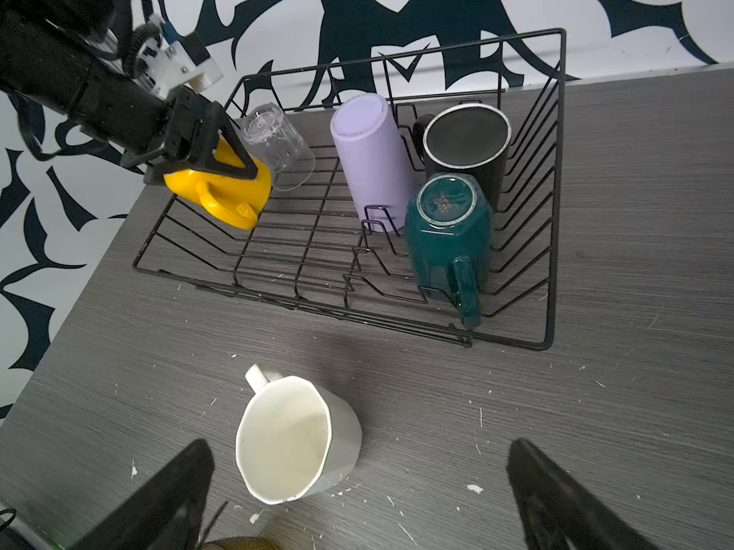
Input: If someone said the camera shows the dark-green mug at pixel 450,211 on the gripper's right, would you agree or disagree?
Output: agree
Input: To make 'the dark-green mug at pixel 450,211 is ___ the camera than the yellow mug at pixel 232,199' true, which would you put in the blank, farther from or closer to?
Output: closer to
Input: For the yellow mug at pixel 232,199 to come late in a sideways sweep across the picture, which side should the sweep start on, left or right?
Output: right
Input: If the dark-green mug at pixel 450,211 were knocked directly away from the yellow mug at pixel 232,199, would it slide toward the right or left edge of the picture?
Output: right
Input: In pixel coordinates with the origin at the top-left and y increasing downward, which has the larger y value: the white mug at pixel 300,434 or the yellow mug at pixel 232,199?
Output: the white mug
